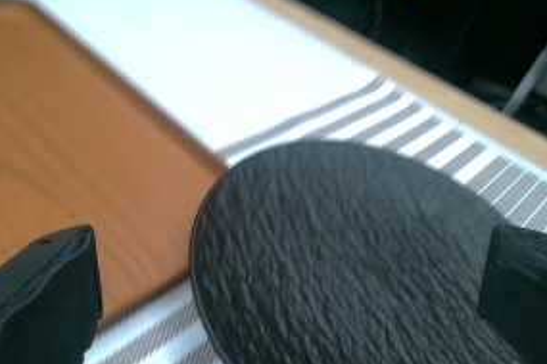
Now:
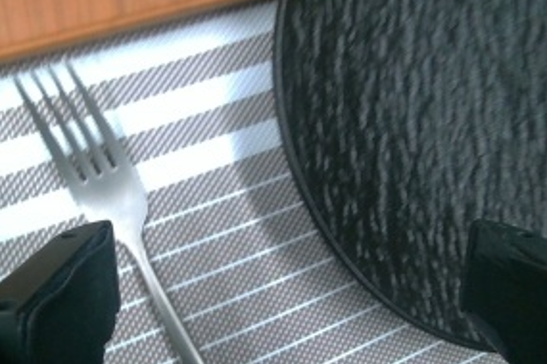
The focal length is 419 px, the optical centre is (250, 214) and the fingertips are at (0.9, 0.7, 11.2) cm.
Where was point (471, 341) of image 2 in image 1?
out of view
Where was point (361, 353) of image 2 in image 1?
out of view
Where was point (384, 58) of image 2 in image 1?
[280, 285]
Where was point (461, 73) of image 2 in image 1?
[338, 275]
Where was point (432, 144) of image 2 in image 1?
[345, 329]
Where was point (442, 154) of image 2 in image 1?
[356, 333]
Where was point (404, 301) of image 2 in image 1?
out of view
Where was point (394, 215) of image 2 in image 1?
out of view
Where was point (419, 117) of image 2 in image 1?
[325, 314]
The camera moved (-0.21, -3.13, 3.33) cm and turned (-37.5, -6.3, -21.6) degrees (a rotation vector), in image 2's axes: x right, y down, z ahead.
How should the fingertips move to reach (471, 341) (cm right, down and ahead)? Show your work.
Same point in image 1: out of view, so can't triangulate
Estimated depth ≈ 15.6 cm
Right of the camera = (x − centre x) × depth ÷ focal length = (471 − 250) × 15.6 ÷ 419 = 8.2 cm
Down from the camera = (y − centre y) × depth ÷ focal length = (341 − 214) × 15.6 ÷ 419 = 4.7 cm
From the fingertips = (right, down, depth) − fingertips = (8.2, 4.7, 15.6) − (0.9, 0.7, 11.2) = (7.3, 4.0, 4.4) cm
If I closed now, would that point be between the fingertips? no
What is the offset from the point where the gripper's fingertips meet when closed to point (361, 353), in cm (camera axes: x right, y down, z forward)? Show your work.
Same point in image 1: out of view, so can't triangulate
Estimated depth ≈ 16.8 cm
Right of the camera = (x − centre x) × depth ÷ focal length = (361 − 250) × 16.8 ÷ 419 = 4.5 cm
Down from the camera = (y − centre y) × depth ÷ focal length = (353 − 214) × 16.8 ÷ 419 = 5.6 cm
From the fingertips = (right, down, depth) − fingertips = (4.5, 5.6, 16.8) − (0.9, 0.7, 11.2) = (3.6, 4.9, 5.6) cm
If I closed now, would that point be between the fingertips? no
